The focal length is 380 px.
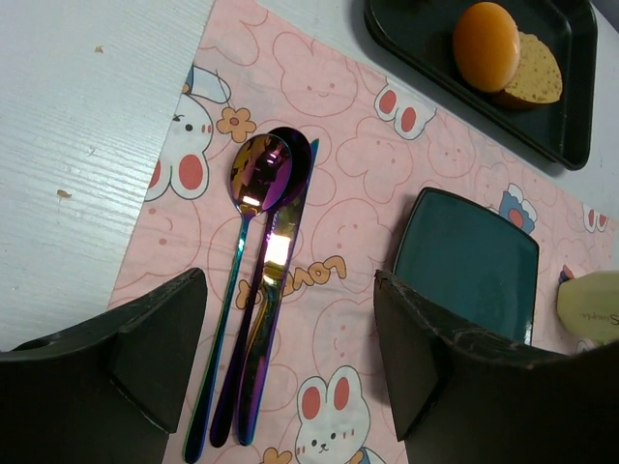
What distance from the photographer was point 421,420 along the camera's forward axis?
0.295ft

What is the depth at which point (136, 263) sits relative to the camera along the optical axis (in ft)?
0.729

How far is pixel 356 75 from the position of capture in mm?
315

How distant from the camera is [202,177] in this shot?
0.245m

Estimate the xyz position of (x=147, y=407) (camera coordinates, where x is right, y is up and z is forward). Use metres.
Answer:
(-0.039, -0.043, 0.094)

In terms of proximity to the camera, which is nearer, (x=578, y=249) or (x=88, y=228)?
(x=88, y=228)

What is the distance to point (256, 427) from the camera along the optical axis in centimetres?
24.7

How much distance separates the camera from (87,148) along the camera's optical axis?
8.48 inches

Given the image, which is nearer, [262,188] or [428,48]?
[262,188]

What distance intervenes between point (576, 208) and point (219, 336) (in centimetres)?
46.8

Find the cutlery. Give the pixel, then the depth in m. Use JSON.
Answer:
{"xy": [261, 290], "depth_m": 0.256}

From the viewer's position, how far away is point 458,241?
0.330m

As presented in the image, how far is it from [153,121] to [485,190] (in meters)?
0.315

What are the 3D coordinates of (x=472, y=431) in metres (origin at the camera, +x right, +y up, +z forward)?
(0.030, -0.035, 0.066)

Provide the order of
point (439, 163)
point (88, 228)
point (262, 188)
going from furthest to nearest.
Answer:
point (439, 163) → point (262, 188) → point (88, 228)

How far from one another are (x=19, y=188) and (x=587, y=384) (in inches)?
9.59

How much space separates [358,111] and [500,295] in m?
0.214

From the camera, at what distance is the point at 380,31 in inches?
12.26
